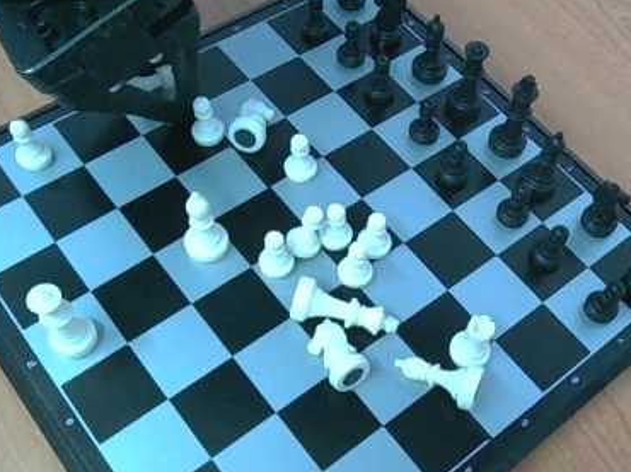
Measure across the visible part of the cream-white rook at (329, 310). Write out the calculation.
Actual size ≈ 4.0 cm
Opposite edges: (294, 295), (380, 332)
Apparent size = √((380 − 294)² + (332 − 295)²) = 94 px
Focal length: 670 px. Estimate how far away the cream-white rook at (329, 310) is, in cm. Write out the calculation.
Depth = focal length × actual size ÷ apparent size = 670 × 4.0 ÷ 94 = 28.5 cm
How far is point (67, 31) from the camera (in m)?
0.23
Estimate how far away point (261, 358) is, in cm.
28.6
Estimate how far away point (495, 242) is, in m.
0.32
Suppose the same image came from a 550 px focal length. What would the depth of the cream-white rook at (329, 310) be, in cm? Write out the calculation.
Depth = focal length × actual size ÷ apparent size = 550 × 4.0 ÷ 94 = 23.4 cm
